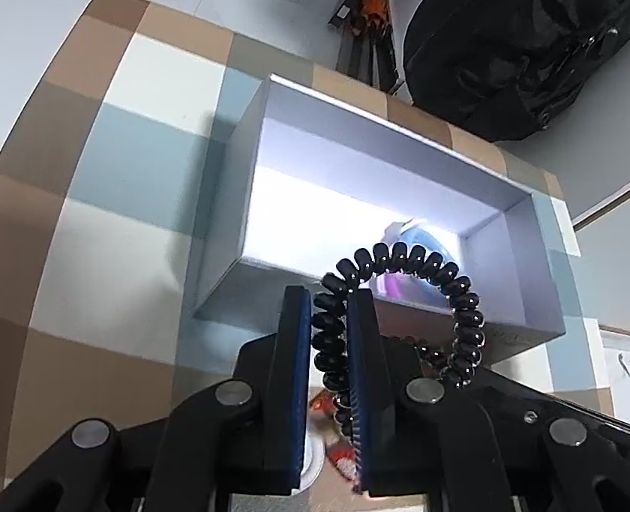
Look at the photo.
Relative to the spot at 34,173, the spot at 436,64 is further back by 380 millimeters.
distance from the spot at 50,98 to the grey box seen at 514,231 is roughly 282 millimeters
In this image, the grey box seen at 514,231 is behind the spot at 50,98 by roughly 73 millimeters.
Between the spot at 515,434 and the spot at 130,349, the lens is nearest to the spot at 515,434.
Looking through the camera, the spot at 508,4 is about 450 millimeters away.
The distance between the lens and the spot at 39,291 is 168 millimeters.
